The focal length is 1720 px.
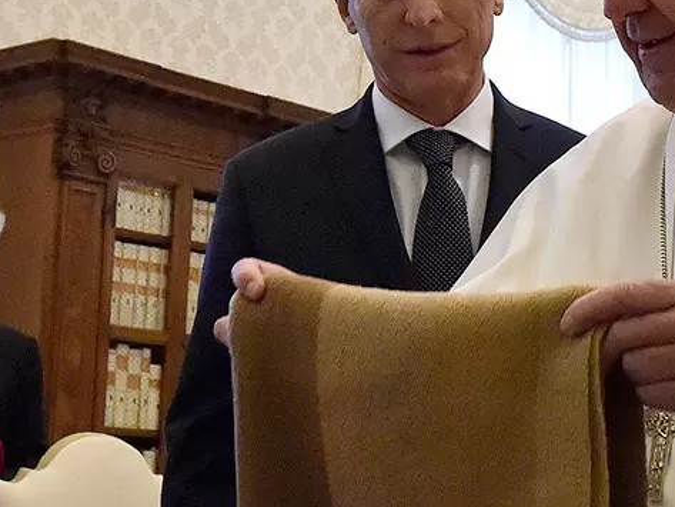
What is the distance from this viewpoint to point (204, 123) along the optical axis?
27.2 feet

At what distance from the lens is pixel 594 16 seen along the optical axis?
11497mm

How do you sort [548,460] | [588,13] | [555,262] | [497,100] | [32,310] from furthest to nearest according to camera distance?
[588,13]
[32,310]
[497,100]
[555,262]
[548,460]

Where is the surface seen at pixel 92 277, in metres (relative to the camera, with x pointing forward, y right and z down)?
(7.71, -1.10, 0.11)

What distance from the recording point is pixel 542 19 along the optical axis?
36.5ft

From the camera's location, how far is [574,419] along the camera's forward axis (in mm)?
1090

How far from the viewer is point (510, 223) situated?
5.92 feet

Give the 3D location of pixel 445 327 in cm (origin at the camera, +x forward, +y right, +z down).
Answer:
(115, 7, 5)

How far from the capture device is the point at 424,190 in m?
2.12

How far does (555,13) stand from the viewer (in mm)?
11146

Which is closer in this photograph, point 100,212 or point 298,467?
point 298,467

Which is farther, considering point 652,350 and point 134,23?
point 134,23

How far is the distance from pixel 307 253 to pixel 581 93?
383 inches

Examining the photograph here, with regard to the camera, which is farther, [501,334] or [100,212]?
[100,212]

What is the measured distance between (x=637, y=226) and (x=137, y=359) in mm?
6399

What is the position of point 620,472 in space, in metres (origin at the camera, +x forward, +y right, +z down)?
(1.12, 0.18, 0.14)

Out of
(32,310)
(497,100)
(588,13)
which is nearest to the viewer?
(497,100)

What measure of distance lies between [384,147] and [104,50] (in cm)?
569

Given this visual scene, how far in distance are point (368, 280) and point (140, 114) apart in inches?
240

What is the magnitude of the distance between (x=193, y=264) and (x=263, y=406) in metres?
7.08

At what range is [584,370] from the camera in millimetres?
1088

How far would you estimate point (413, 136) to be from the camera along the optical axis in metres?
2.12

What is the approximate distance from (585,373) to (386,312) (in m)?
0.16
